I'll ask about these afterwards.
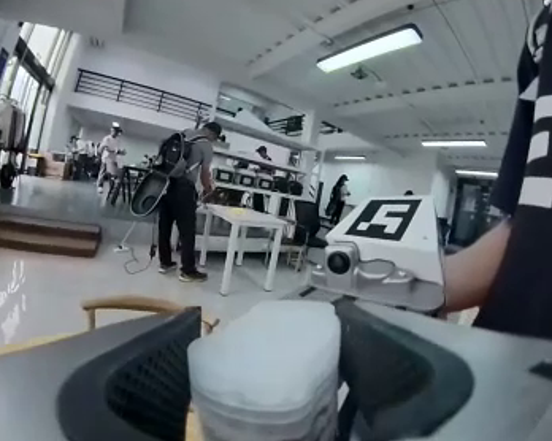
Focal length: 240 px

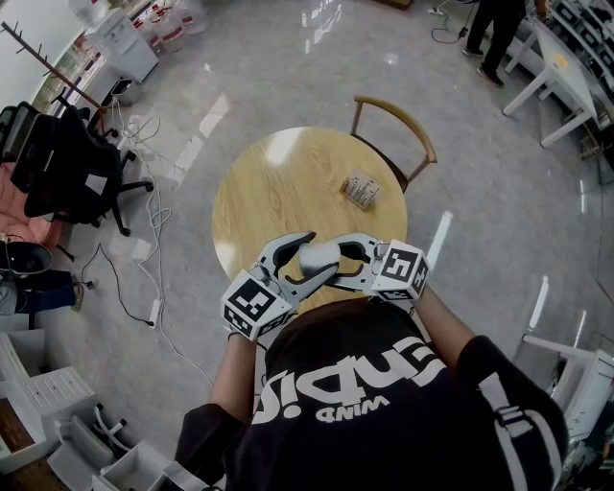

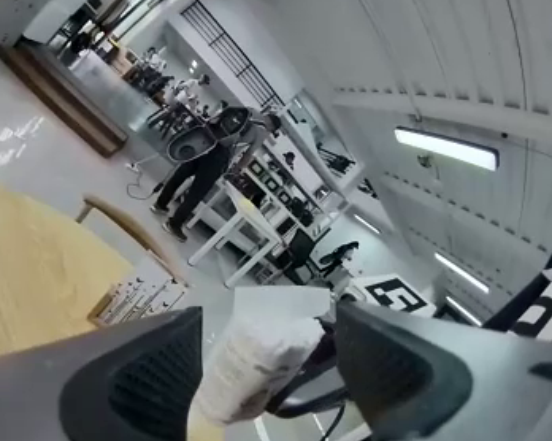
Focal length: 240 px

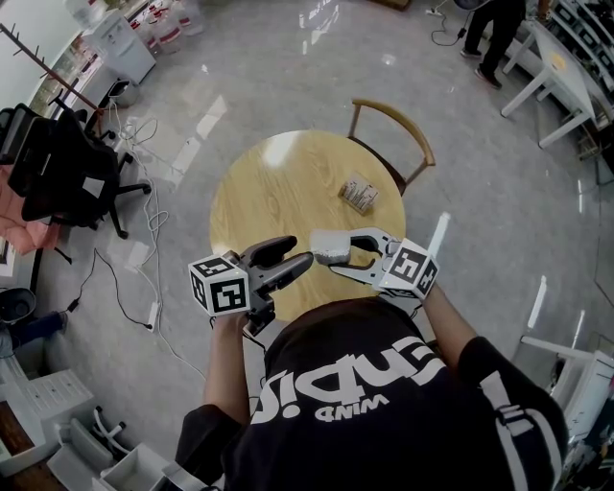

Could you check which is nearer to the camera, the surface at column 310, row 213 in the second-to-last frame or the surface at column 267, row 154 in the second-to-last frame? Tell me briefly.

Pretty sure it's the surface at column 267, row 154 in the second-to-last frame.

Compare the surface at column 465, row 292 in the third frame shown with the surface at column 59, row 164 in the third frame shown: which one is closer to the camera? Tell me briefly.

It's the surface at column 59, row 164 in the third frame shown.

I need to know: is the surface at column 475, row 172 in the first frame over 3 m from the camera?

yep

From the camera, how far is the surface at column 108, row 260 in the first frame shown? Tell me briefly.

2.22 m, roughly.

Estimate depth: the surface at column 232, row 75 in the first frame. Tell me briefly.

The camera is 3.17 m from the surface at column 232, row 75 in the first frame.

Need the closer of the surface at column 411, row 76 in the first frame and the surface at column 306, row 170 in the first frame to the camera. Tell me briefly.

The surface at column 411, row 76 in the first frame, I think.

